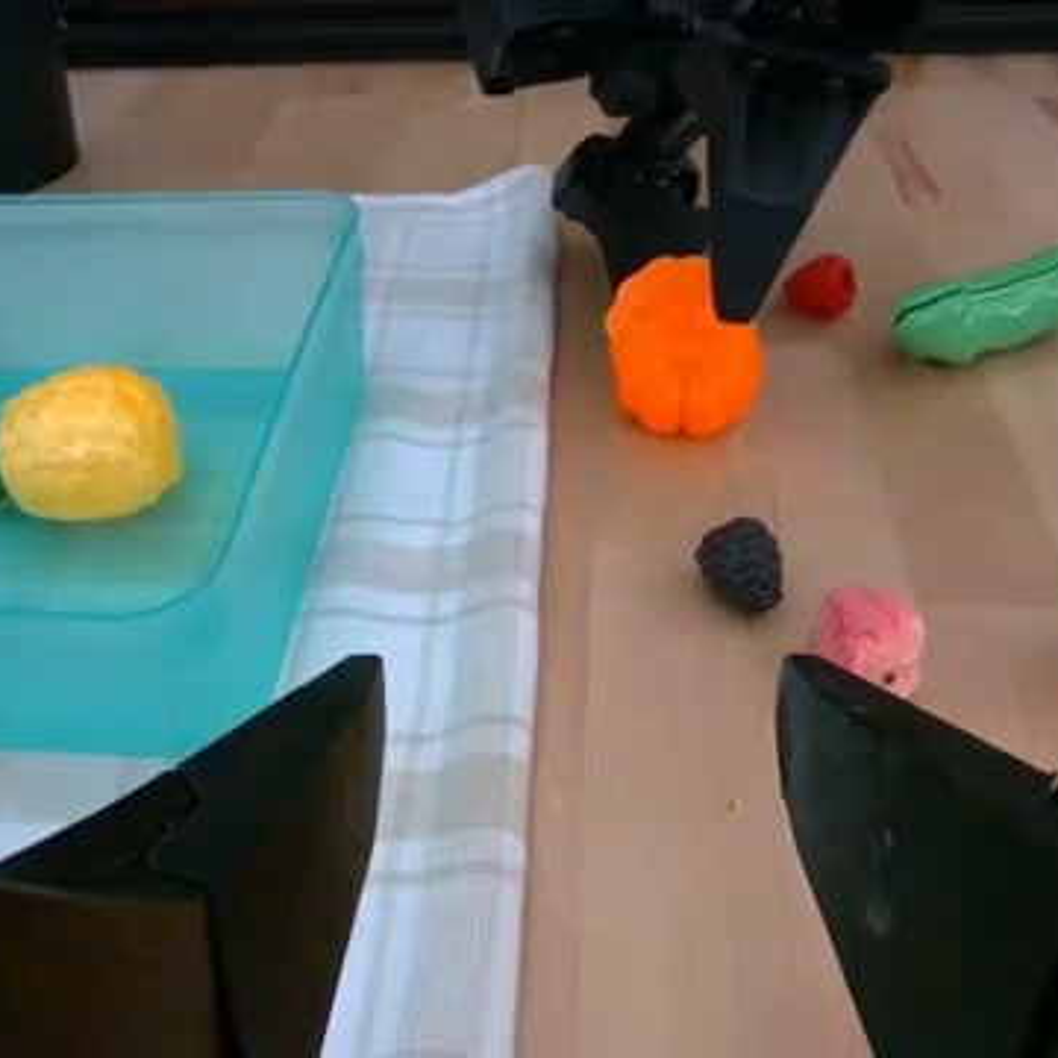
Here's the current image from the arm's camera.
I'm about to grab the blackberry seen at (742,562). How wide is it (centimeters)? ~2.2 cm
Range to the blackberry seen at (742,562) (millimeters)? ~264 mm
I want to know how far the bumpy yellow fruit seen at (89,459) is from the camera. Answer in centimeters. ~27.4 cm
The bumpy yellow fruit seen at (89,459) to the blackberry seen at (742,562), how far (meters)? ~0.188 m
